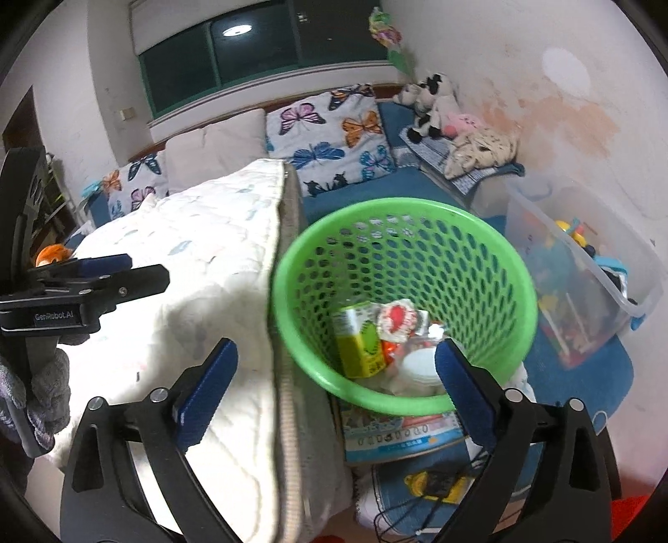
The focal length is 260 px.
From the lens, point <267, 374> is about 7 in away.
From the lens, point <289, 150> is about 43 in away.
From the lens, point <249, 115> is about 40 in away.
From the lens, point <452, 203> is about 36 in away.
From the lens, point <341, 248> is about 13 in away.
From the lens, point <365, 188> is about 44 in away.
